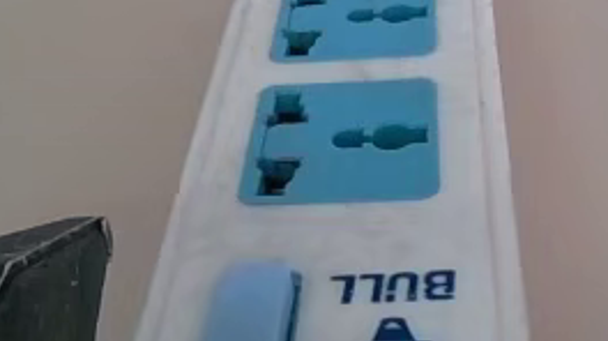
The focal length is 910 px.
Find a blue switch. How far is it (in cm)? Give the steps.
Position in the image: (252, 307)
Opposite edges: (208, 315), (292, 327)
Span in pixels = √((292 − 208)² + (327 − 315)²) = 85 px
True span ≈ 1.2 cm
Distance = focal length × true span ÷ span in pixels = 910 × 1.2 ÷ 85 = 12.8 cm
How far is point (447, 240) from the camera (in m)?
0.137
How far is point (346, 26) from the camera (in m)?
0.187
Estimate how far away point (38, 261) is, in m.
0.081
